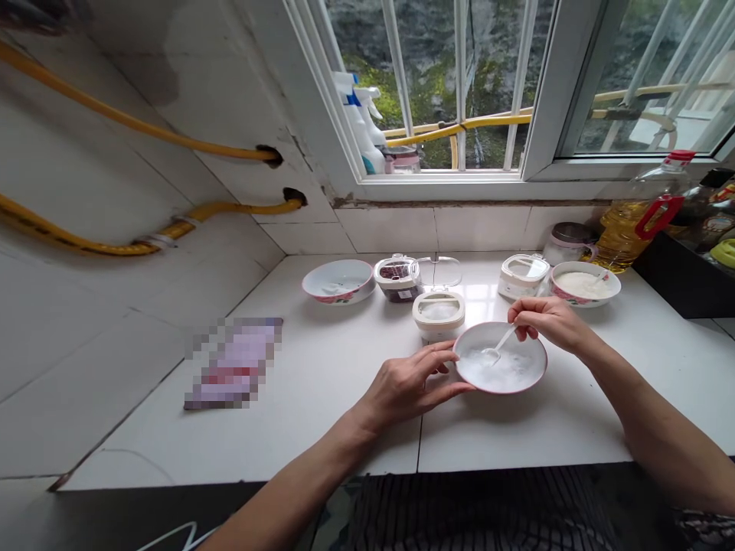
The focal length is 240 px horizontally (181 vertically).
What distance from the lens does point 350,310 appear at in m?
0.491

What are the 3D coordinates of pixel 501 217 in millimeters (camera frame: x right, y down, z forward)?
(264, -164, 442)

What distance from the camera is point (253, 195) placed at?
1.875ft

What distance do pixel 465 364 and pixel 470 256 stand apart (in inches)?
12.52

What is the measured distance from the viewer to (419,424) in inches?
11.36

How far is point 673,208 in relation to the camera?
0.767 ft

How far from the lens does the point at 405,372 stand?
0.856 feet

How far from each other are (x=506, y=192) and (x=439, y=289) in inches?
11.82

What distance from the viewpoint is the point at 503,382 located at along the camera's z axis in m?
0.269

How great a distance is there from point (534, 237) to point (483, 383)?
1.363 feet

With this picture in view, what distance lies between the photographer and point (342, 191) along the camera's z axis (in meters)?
0.526

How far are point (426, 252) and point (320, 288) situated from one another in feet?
0.802

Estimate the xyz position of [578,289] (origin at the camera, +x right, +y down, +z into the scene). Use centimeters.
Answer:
(34.1, 3.2, 31.1)

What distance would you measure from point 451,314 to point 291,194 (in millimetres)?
427

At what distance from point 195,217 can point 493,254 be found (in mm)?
522

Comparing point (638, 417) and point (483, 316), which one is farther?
point (483, 316)

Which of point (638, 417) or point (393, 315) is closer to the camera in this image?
point (638, 417)

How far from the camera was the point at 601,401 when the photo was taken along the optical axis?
221mm

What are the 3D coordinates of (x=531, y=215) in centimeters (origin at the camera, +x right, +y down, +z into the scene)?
(32.4, -16.9, 42.0)

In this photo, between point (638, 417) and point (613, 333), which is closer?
point (638, 417)

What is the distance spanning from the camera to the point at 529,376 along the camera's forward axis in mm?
267
